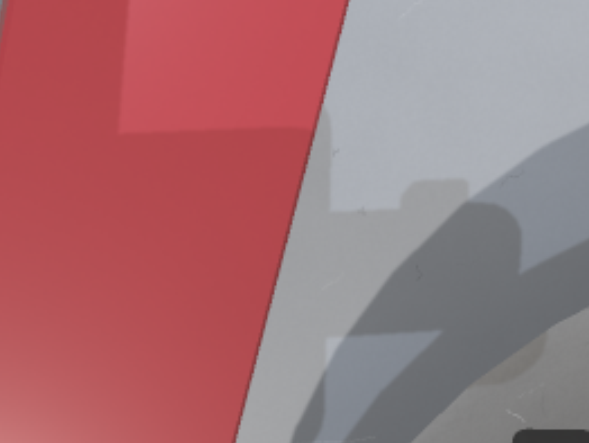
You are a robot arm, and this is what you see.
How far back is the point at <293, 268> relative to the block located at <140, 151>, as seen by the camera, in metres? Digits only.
0.036
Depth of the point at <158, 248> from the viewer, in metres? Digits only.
0.184
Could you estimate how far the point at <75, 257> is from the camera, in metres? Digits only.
0.182
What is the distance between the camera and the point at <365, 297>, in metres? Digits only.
0.219
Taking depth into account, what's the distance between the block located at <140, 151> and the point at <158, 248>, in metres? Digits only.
0.014
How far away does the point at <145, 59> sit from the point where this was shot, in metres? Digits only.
0.174
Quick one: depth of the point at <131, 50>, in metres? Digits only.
0.173
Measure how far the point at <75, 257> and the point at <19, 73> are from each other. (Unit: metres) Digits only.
0.027
